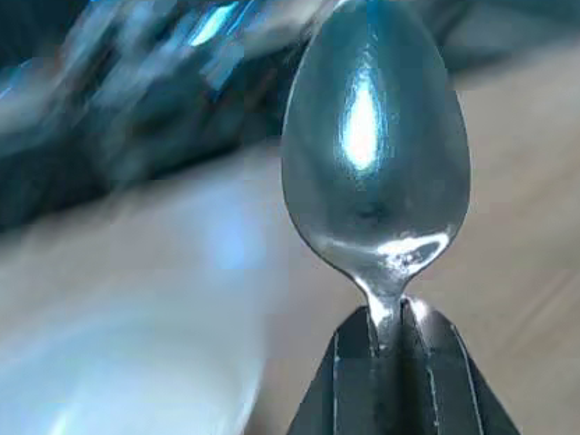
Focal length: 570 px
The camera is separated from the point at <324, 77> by 4.9 inches.
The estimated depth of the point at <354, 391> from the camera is 3.0 inches.
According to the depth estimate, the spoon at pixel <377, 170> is 4.5 inches from the camera.
